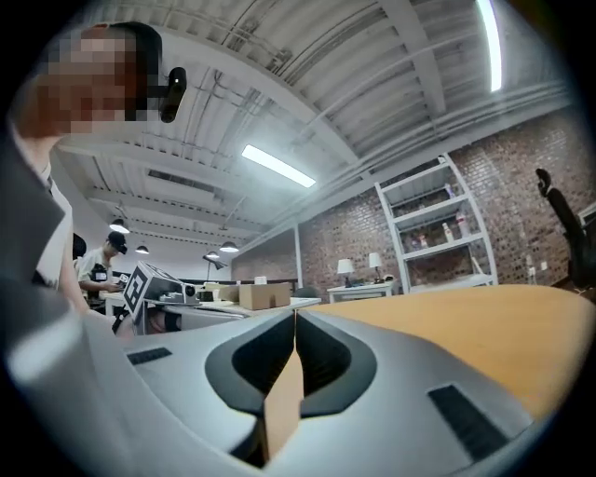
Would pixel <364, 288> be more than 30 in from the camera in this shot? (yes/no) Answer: yes
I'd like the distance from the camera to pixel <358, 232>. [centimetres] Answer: 228.6 cm
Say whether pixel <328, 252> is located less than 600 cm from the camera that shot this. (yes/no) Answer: yes
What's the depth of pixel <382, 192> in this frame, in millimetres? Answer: 1525 mm
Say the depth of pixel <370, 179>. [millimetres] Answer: 2259 mm
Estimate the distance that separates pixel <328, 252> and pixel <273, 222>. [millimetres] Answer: 2108 mm
